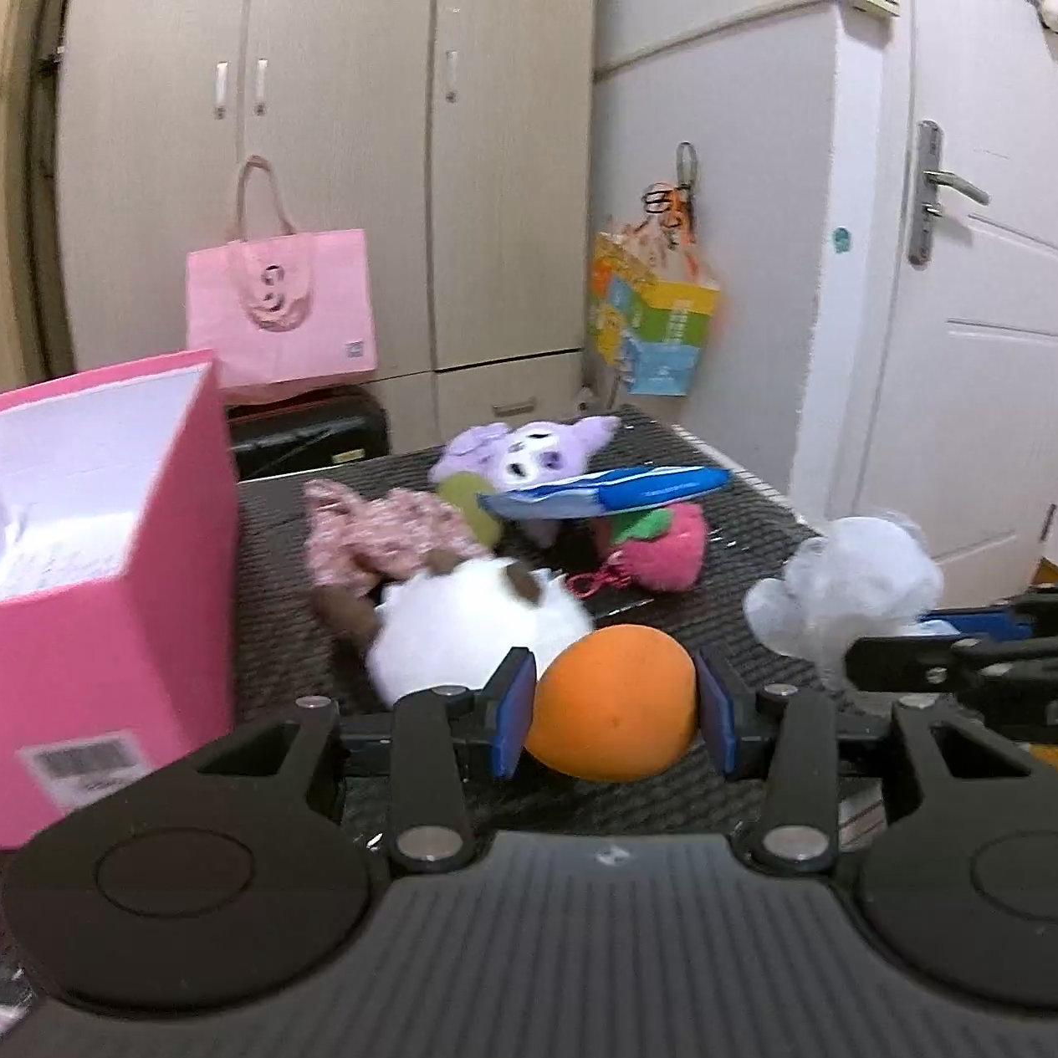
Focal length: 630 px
Is the breadth of the orange ball smaller than 0.085 metres? Yes or no? Yes.
Please report the distance between the lens and the pink box. I need it in metres. About 0.324 metres.
The white plush at (x=449, y=628) and the orange ball: which one is nearer to the camera? The orange ball.
